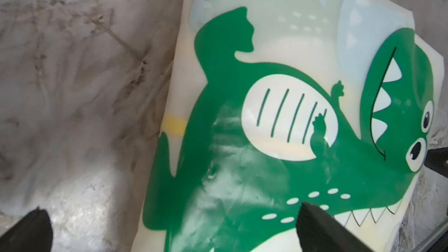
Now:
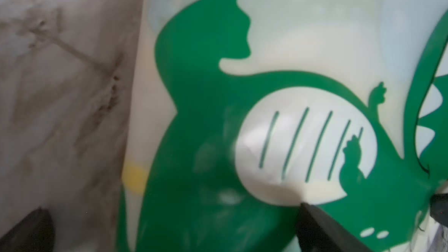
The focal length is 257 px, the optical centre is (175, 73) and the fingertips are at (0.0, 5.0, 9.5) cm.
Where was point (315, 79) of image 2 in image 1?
[293, 71]
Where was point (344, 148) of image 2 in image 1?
[313, 121]
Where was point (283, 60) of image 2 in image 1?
[273, 56]
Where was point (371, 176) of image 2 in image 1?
[334, 146]
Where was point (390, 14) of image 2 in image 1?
[344, 35]
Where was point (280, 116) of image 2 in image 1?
[270, 92]
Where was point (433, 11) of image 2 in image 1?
[377, 35]
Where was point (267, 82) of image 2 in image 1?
[262, 68]
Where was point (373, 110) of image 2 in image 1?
[335, 99]
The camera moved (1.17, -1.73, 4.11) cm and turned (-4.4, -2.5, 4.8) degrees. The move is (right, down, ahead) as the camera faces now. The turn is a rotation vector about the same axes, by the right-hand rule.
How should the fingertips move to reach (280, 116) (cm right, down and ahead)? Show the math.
In image 1: (270, 92)
Lens distortion: small
Corrected for the turn = (270, 92) rotated by (4.4, 2.5, -4.8) degrees = (283, 64)
Disparity in y = 64 - 116 = -52 px
Pixels from centre = 64 - 73 = -9 px
Depth = (focal length × move down - pixels from centre × move ahead) / disparity = (257 × (-1.73) - (-9) × 4.11) / (-52) = (-444.61 - (-36.99)) / (-52) = -407.62 / (-52) = 7.8 cm
Right of the camera = (x - centre x) × depth / focal length = (280 - 175) × 7.8 / 257 = 3.2 cm
Down from the camera = (y - centre y) × depth / focal length = (116 - 73) × 7.8 / 257 = 1.3 cm
Offset = (right, down, depth) - fingertips = (3.2, 1.3, 7.8) - (0.0, 5.0, 9.5) = (3.2, -3.7, -1.7) cm
Between the fingers? no
